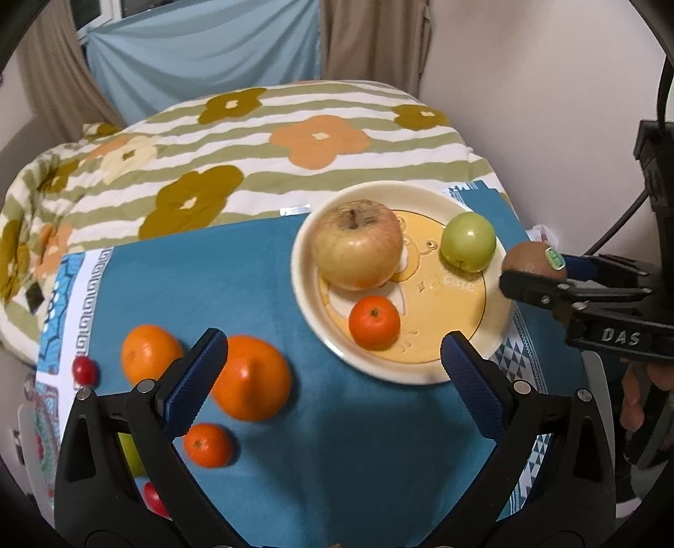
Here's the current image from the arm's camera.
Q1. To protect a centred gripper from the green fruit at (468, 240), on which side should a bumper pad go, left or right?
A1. right

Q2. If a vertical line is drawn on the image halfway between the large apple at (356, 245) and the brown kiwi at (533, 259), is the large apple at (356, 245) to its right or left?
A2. left

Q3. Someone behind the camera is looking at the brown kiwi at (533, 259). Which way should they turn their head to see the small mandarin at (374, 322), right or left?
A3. left

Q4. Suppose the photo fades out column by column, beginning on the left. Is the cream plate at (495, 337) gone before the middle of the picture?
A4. no

